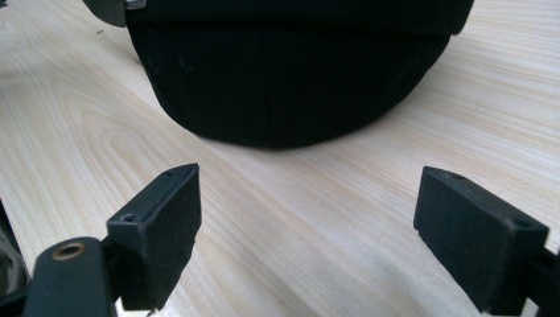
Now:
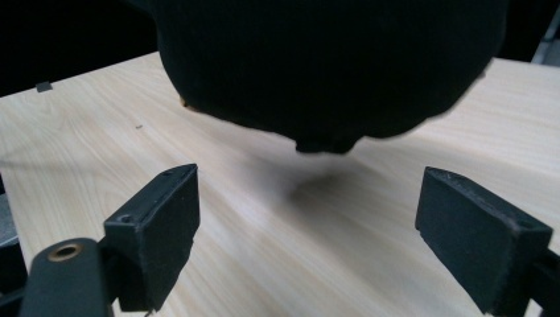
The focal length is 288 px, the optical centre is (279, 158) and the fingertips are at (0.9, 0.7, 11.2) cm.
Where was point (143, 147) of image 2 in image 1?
[105, 48]
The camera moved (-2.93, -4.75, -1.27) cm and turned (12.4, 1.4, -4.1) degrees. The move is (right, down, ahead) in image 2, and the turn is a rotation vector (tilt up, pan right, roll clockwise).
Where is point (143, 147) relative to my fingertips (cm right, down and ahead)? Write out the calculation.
Same point in image 1: (105, 48)
Lens distortion: small
With the camera's turn undone = (105, 48) rotated by (-12.4, -1.4, 4.1) degrees = (112, 102)
Disparity in y = 102 - 147 = -45 px
Pixels from centre = 102 - 158 = -56 px
Depth = (focal length × move down - pixels from centre × move ahead) / disparity = (288 × (-4.75) - (-56) × (-1.27)) / (-45) = (-1368 - 71.12) / (-45) = -1439.12 / (-45) = 32.0 cm
Right of the camera = (x - centre x) × depth / focal length = (143 - 279) × 32.0 / 288 = -15.1 cm
Down from the camera = (y - centre y) × depth / focal length = (147 - 158) × 32.0 / 288 = -1.2 cm
From the fingertips = (right, down, depth) - fingertips = (-15.1, -1.2, 32.0) - (0.9, 0.7, 11.2) = (-16.0, -1.9, 20.8) cm
If I closed now, would that point be between the fingertips? no
